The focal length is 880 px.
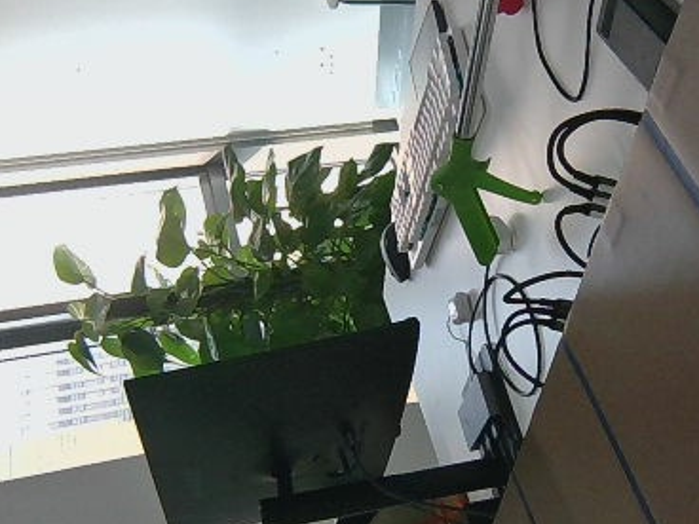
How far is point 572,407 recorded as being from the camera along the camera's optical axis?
0.74 meters

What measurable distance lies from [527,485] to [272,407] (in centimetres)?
30.4

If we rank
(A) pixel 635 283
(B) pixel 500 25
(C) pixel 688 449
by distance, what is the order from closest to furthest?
(C) pixel 688 449 < (A) pixel 635 283 < (B) pixel 500 25

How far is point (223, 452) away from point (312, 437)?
0.355ft

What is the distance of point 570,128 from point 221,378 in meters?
0.46

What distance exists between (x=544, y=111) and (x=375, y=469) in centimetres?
56.5

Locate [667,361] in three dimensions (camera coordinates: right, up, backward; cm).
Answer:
(21.5, -6.7, -57.8)

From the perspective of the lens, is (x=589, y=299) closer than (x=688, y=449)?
No

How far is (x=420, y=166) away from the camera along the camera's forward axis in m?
1.25

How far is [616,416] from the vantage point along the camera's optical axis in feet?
2.18

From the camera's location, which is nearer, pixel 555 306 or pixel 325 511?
pixel 555 306

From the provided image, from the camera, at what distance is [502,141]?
3.316ft

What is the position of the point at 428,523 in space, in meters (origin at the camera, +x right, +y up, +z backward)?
(0.118, -0.395, -1.310)

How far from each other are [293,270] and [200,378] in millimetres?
2129

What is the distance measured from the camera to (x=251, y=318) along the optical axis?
3.05m

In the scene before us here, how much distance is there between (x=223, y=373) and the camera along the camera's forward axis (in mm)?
932

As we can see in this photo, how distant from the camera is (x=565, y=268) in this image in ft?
2.94

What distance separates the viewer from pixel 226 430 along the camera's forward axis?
102.1 centimetres

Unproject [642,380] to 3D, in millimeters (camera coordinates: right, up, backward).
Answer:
(211, -85, -615)

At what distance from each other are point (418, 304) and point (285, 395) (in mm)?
525

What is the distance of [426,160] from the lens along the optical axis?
122.3 centimetres

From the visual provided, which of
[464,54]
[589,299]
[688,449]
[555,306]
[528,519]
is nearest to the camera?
[688,449]

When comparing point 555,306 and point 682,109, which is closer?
point 682,109
